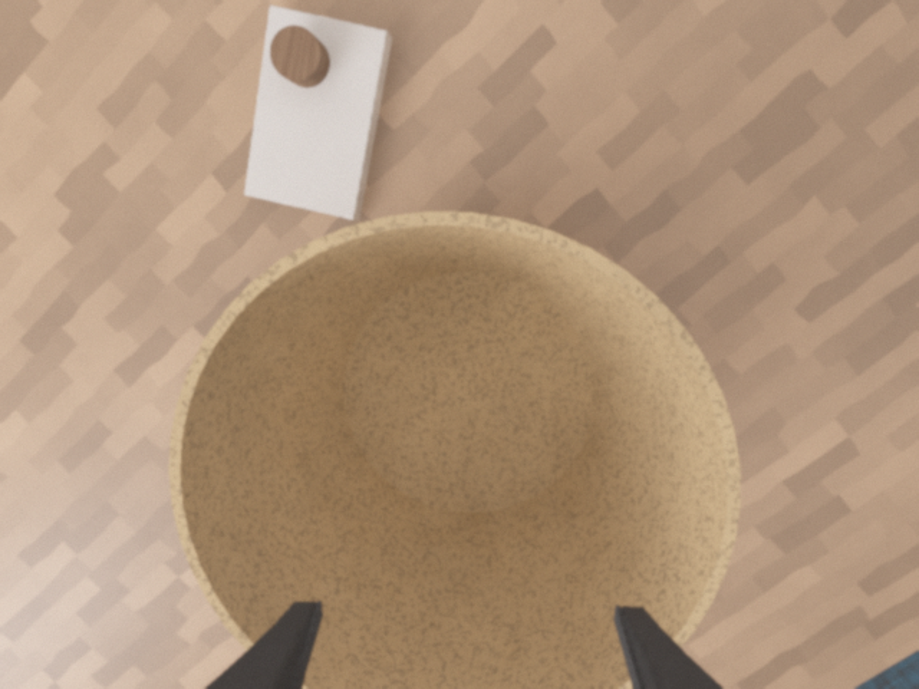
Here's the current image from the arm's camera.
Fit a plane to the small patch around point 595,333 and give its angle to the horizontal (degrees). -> 70
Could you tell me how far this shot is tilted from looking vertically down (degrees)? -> 13
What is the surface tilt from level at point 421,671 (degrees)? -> 85
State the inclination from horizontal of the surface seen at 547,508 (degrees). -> 68
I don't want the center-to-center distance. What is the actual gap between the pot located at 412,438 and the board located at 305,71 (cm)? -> 2.8
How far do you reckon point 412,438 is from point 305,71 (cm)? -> 16.1
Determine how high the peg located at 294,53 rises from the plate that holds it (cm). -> 1.3
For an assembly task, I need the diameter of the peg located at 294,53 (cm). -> 2.0
